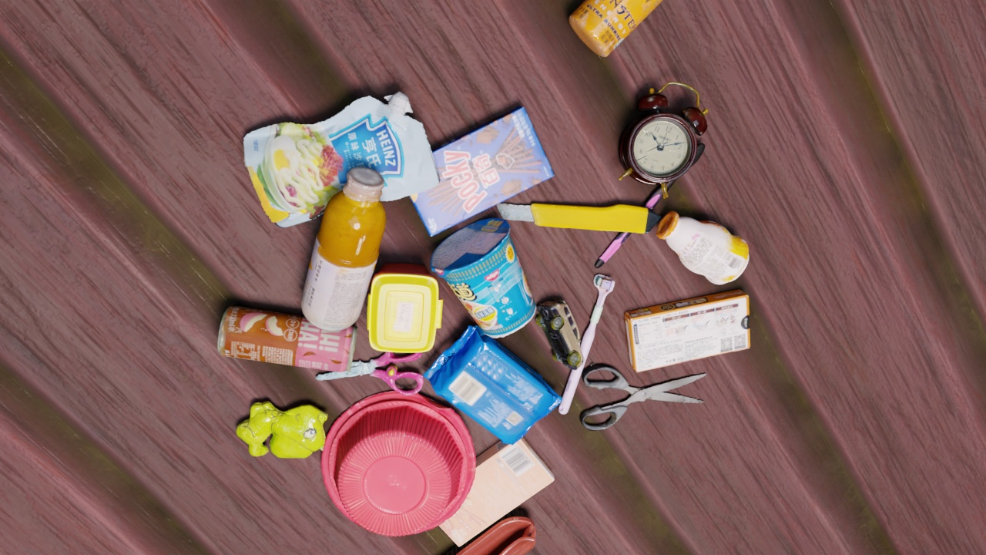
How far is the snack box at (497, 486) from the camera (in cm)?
91.9
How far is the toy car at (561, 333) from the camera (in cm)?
85.5
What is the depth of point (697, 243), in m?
0.80
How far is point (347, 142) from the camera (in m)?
0.73
